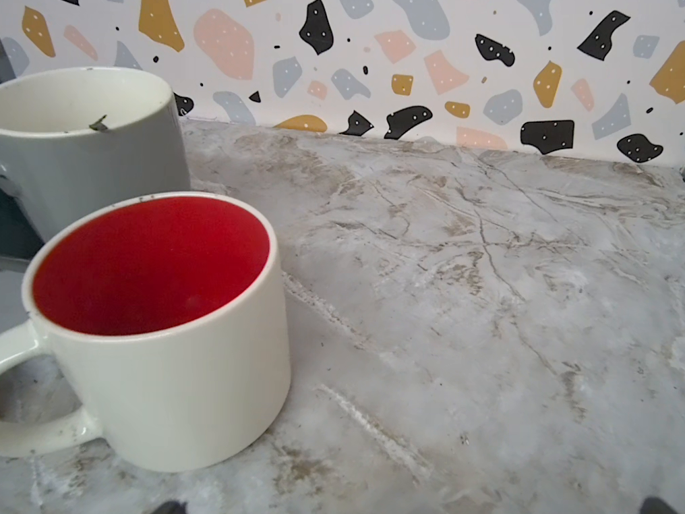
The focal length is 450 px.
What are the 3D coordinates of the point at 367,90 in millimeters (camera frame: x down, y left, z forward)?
(-160, -28, 468)

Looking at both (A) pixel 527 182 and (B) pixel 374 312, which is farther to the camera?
(A) pixel 527 182

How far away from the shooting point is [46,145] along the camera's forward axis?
212 millimetres

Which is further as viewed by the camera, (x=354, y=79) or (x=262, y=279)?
(x=354, y=79)

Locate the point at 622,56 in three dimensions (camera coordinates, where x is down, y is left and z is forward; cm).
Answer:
(-18.1, -26.9, 40.1)

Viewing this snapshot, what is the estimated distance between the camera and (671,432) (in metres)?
0.205

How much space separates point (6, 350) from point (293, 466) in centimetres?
11.2

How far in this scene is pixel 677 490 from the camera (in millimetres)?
184

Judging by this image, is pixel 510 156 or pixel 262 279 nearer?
pixel 262 279

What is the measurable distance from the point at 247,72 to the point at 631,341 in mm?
416

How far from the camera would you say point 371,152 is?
42.7cm

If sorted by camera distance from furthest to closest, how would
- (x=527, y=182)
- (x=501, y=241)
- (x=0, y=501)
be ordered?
(x=527, y=182)
(x=501, y=241)
(x=0, y=501)

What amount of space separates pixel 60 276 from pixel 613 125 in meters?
0.480

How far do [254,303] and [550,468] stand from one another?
14.9 cm

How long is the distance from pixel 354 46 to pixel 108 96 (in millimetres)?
249

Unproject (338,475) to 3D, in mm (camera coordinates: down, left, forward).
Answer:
(90, 0, 201)

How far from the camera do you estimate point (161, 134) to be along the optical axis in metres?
0.238

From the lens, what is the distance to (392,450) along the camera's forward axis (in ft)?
0.681

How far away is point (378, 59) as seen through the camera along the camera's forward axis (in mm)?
449

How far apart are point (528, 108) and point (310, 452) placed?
1.269 feet

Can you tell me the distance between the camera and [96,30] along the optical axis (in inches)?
19.20

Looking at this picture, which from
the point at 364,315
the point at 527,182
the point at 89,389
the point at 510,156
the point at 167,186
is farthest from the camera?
the point at 510,156

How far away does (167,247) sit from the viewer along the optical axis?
0.224 meters
